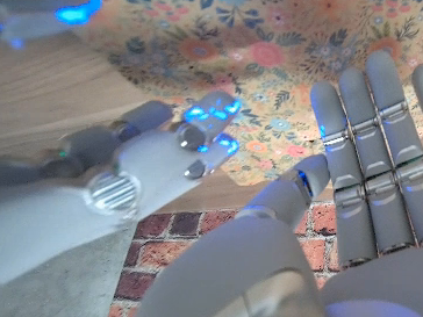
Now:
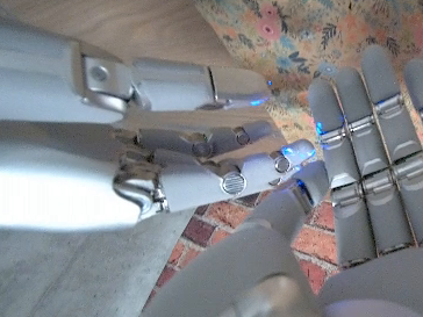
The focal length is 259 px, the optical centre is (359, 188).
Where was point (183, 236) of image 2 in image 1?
[117, 295]
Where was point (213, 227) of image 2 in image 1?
[153, 273]
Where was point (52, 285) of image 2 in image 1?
out of view
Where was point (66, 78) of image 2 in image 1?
out of view
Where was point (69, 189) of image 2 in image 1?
out of view
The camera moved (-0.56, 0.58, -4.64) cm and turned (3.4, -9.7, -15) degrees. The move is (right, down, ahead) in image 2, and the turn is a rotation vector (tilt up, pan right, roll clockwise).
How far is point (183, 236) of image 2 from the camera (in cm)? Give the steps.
In image 1: (117, 295)
Lens distortion: small, but non-square pixels can throw off triangulation
Estimated depth ~ 76.1 cm
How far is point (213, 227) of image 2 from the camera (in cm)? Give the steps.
In image 1: (153, 273)
Lens distortion: small, but non-square pixels can throw off triangulation
Estimated depth ~ 73.8 cm
